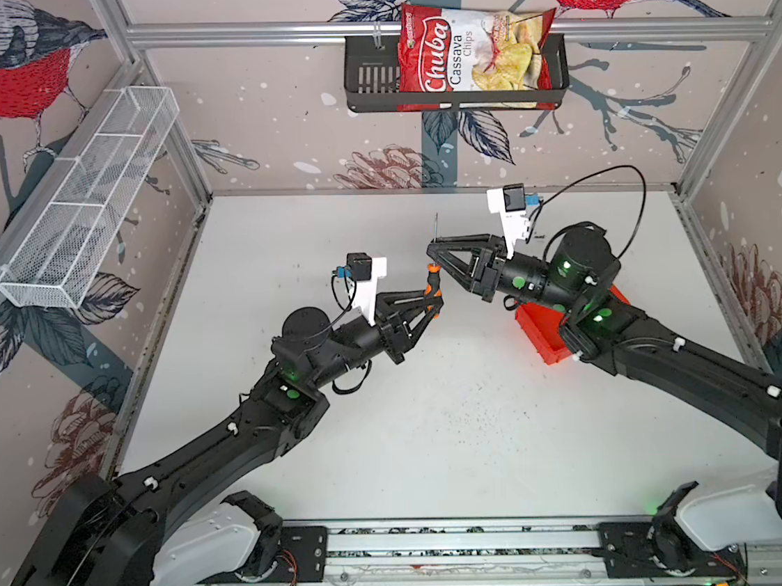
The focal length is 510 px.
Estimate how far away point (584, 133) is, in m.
1.166
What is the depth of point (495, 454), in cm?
84.5
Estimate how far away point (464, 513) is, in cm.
82.0
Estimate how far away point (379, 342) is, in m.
0.667
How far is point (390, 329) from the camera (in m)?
0.643
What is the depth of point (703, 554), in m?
0.627
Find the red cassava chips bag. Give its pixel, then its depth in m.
(464, 51), 0.888 m
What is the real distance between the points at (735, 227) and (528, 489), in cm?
73.1
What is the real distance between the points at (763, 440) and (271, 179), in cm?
108.7
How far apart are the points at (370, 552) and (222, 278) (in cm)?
60.5
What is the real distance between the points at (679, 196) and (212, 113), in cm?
112.2
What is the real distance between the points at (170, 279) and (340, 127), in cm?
51.1
